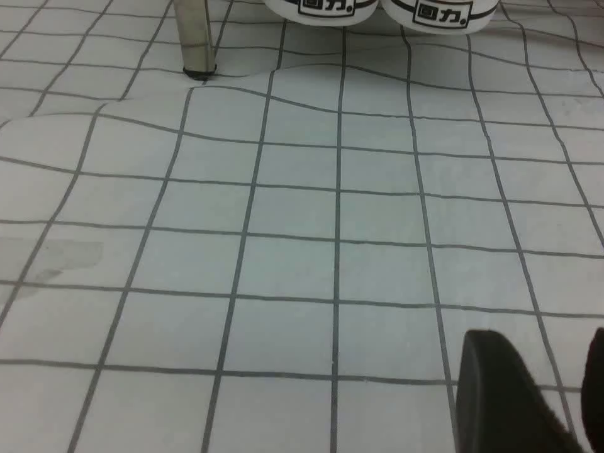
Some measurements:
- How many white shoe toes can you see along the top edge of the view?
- Two.
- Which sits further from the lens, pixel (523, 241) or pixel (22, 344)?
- Pixel (523, 241).
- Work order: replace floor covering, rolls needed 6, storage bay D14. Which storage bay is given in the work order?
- The work order gives storage bay D14.
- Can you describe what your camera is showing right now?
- I see a white surface with a dark grid pattern, the toes of two white shoes and a leg-like post at the top, and dark gripper fingers at the lower right.
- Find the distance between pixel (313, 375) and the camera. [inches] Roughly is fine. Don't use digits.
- Nine inches.
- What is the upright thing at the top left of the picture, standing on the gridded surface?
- It is a post with a dark foot at its base, like a furniture leg.
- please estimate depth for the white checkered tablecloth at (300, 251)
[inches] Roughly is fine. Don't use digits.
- Eleven inches.
